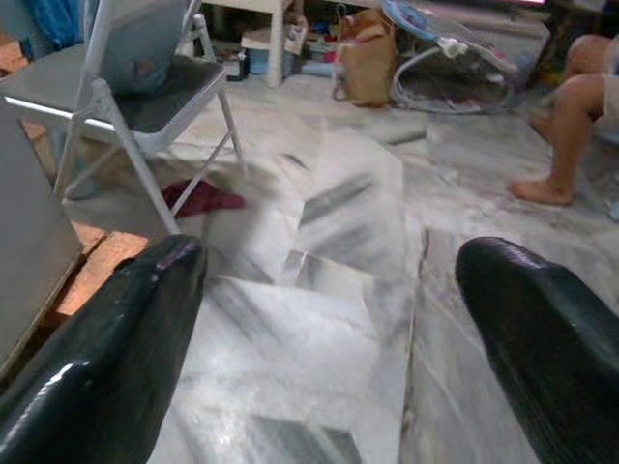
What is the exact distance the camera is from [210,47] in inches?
39.29

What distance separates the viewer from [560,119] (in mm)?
1200

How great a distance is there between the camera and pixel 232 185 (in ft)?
4.13

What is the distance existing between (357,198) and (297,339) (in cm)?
53.5

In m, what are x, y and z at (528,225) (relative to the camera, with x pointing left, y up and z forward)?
(-0.699, 0.006, 1.246)

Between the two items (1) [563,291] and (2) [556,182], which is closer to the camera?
(1) [563,291]

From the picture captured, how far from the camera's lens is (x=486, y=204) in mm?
1300

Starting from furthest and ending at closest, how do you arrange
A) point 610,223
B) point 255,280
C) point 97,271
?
point 610,223
point 255,280
point 97,271

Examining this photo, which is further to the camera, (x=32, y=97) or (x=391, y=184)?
(x=391, y=184)

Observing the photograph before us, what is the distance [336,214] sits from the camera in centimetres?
120.4

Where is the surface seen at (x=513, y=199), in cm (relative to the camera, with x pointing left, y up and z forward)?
(-69.6, 9.5, 133.5)

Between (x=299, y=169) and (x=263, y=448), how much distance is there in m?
0.87

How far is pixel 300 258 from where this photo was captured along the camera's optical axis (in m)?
1.07

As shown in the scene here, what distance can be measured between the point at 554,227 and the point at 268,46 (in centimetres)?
131.1

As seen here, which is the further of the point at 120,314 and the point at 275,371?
the point at 275,371

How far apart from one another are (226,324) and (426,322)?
0.48 m

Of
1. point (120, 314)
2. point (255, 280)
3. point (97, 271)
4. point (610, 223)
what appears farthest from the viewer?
point (610, 223)

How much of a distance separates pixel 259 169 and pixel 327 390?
76.5 centimetres

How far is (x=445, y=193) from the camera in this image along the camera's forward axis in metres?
1.32

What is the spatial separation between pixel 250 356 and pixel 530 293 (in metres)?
0.85

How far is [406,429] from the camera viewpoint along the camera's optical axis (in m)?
0.78

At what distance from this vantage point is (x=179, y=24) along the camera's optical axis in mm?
861

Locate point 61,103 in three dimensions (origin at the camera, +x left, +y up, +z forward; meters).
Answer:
(0.480, 0.239, 0.756)
